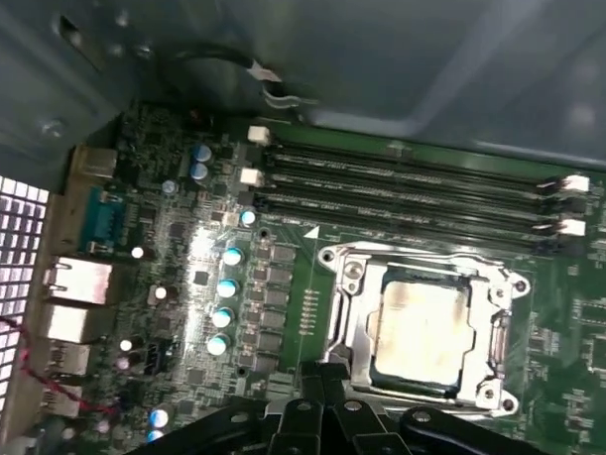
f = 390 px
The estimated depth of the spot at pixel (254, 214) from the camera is 19.4 cm.
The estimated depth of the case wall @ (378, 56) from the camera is 14.0 cm.
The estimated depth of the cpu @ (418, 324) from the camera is 18.4 cm.
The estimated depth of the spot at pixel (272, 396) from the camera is 18.7 cm.
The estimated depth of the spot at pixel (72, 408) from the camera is 17.0 cm.
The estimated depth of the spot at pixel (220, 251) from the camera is 19.4 cm.
